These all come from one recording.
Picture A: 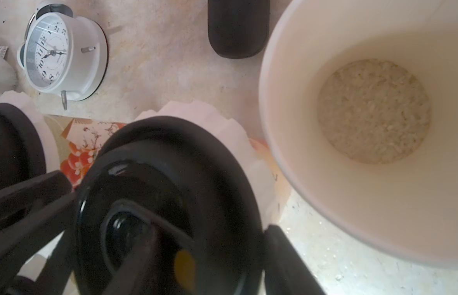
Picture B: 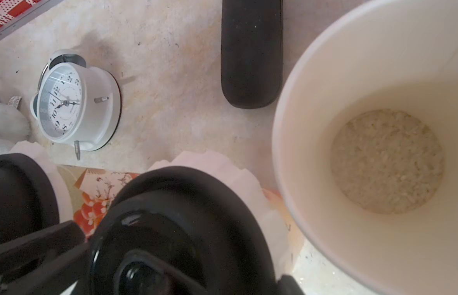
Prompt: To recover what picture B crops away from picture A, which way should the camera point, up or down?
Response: down

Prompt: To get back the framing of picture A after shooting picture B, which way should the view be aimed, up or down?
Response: down

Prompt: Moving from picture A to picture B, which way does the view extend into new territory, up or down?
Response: up

